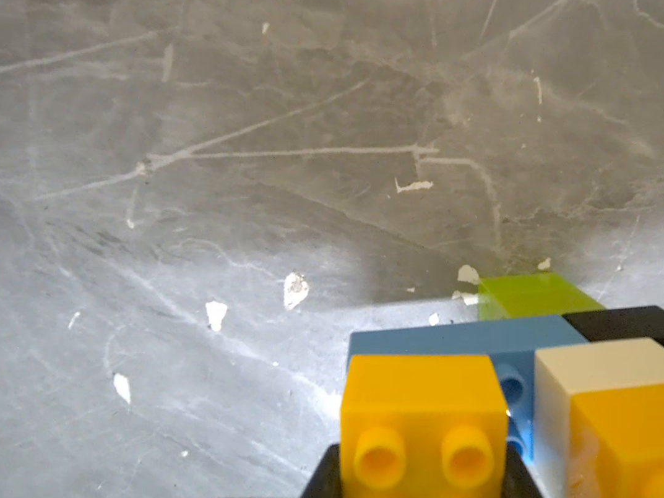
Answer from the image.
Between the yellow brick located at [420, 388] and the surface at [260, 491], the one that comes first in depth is the yellow brick located at [420, 388].
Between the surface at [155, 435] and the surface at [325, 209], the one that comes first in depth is the surface at [325, 209].
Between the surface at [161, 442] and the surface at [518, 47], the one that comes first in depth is the surface at [518, 47].
